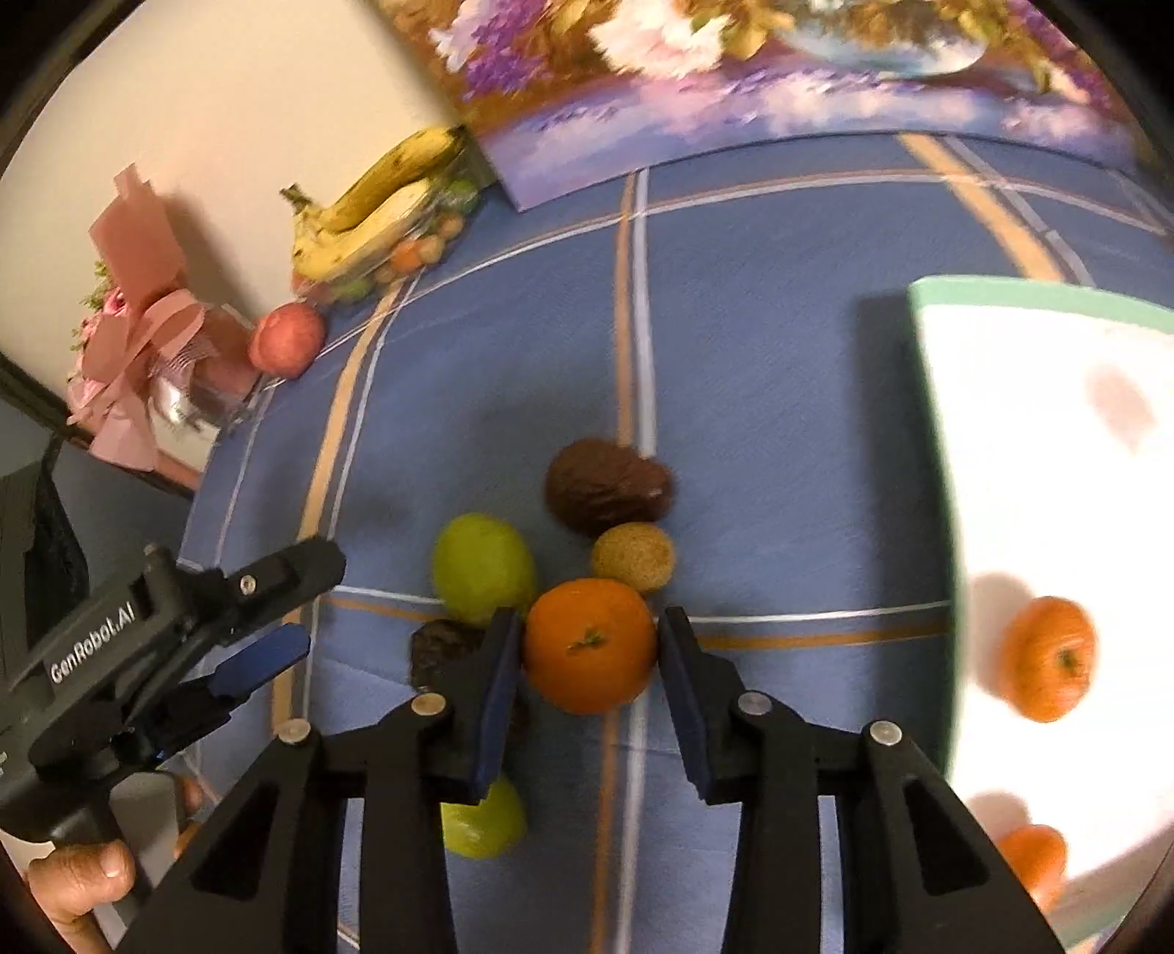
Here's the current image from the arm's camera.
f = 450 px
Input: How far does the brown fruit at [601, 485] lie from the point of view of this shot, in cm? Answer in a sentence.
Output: The camera sees the brown fruit at [601, 485] at a depth of 14.6 centimetres.
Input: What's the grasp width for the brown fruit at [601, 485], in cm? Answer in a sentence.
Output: Edge to edge, the brown fruit at [601, 485] spans 4.3 centimetres.
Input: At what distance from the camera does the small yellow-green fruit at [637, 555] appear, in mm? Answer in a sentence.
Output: The z-distance from the camera to the small yellow-green fruit at [637, 555] is 138 millimetres.
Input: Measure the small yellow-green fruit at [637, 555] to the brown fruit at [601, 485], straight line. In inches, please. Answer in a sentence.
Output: The real-world distance between the small yellow-green fruit at [637, 555] and the brown fruit at [601, 485] is approximately 1.0 inches.
